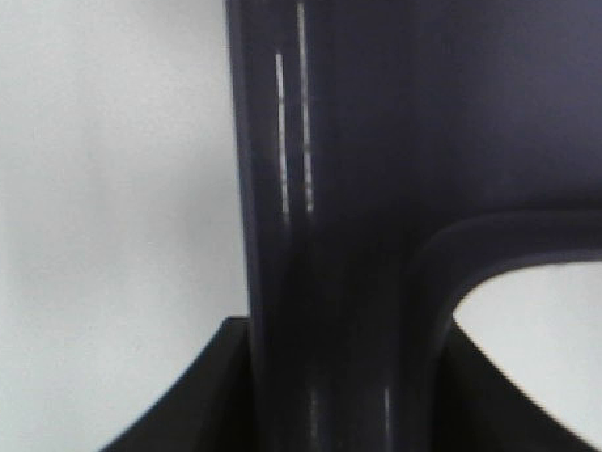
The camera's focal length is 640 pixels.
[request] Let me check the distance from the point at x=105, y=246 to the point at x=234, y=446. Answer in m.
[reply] The distance from the point at x=105, y=246 to the point at x=234, y=446 is 0.101 m.
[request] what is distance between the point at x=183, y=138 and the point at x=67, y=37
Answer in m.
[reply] Straight-line distance, the point at x=183, y=138 to the point at x=67, y=37: 0.038 m.
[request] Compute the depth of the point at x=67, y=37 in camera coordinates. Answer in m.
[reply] In camera coordinates, the point at x=67, y=37 has a depth of 0.168 m.
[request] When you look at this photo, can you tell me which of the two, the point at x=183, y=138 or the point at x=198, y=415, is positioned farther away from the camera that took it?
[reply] Between the point at x=183, y=138 and the point at x=198, y=415, the one lying at greater depth is the point at x=183, y=138.
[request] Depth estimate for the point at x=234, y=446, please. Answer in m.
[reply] Looking through the camera, the point at x=234, y=446 is about 0.097 m away.
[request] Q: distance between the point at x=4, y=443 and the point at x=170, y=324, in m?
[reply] The real-world distance between the point at x=4, y=443 and the point at x=170, y=324 is approximately 0.059 m.
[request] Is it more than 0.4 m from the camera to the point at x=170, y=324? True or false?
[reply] False.
